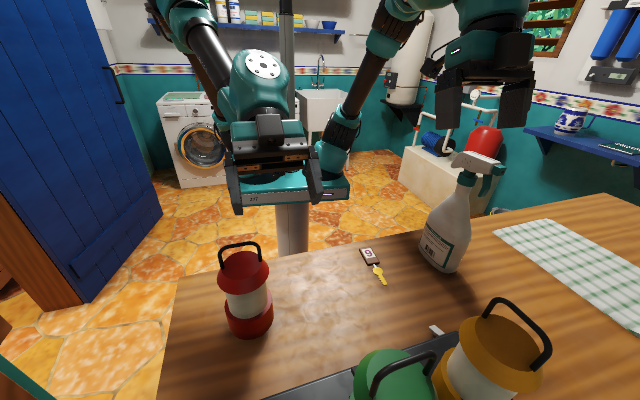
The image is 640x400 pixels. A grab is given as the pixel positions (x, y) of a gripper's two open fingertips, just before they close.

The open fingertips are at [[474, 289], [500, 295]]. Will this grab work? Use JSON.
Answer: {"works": false, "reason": "misses"}

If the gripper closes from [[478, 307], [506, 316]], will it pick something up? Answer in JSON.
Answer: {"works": true}

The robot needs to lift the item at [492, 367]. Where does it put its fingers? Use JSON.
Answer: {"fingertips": [[471, 303], [561, 374]]}

